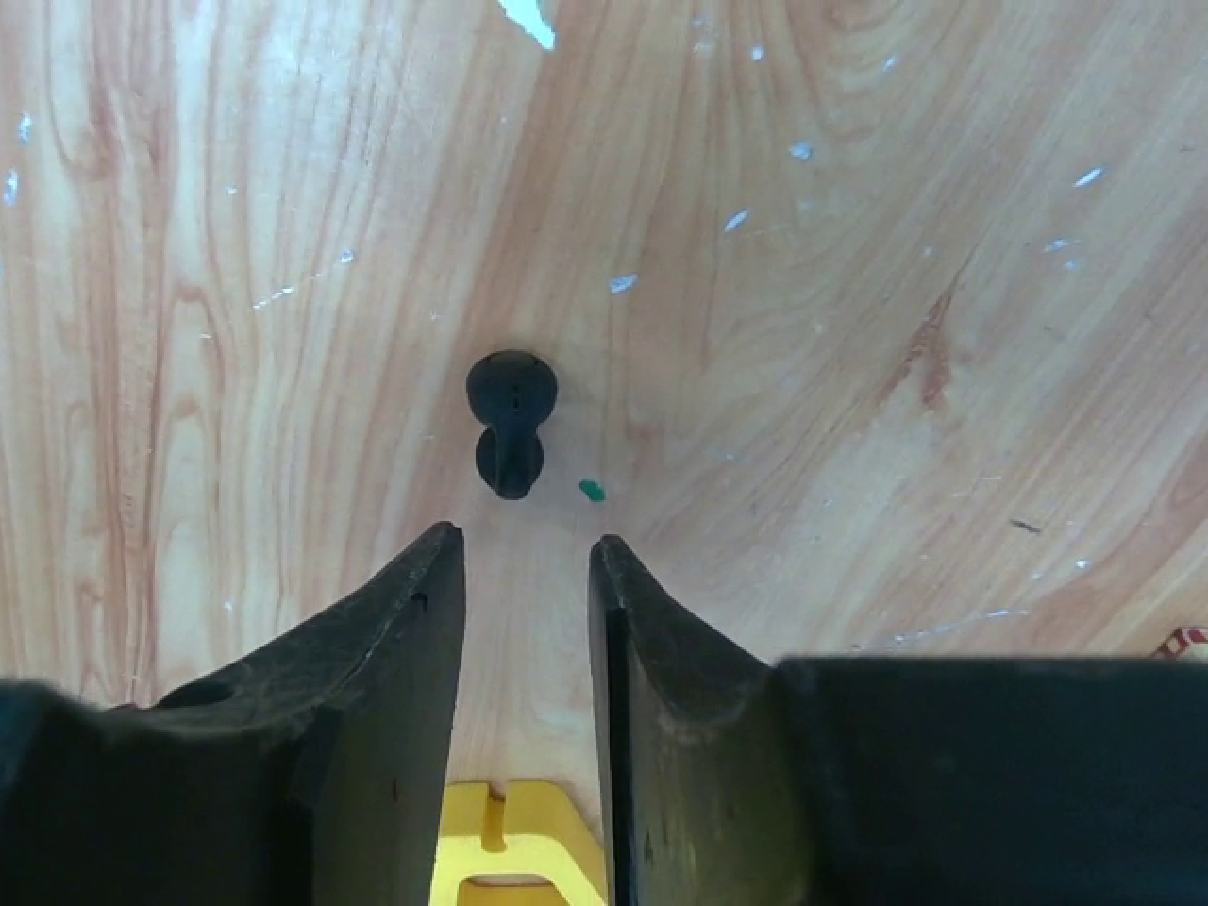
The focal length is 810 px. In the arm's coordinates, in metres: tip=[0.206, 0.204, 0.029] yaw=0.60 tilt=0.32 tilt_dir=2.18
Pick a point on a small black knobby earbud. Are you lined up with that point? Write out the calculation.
Small black knobby earbud: at (512, 385)
Going straight down, the gripper lands at: (527, 492)
Gap right in the image ≈ -0.002 m
Gap up in the image ≈ 0.027 m
Image right, in the arm's axes = (cos(yaw), sin(yaw)) = (cos(0.60), sin(0.60)) = (0.825, 0.565)
Image up, in the arm's axes = (-sin(yaw), cos(yaw)) = (-0.565, 0.825)
Move = gap right × image right + gap up × image up = -0.002 × (0.825, 0.565) + 0.027 × (-0.565, 0.825) = (-0.017, 0.021) m
New position = tip + move = (0.206, 0.204) + (-0.017, 0.021) = (0.189, 0.225) m
Length of the move = √((-0.017)² + 0.021²) = 0.027 m
Lined up (within 0.02 m)? 0.027 ≥ 0.02, so no
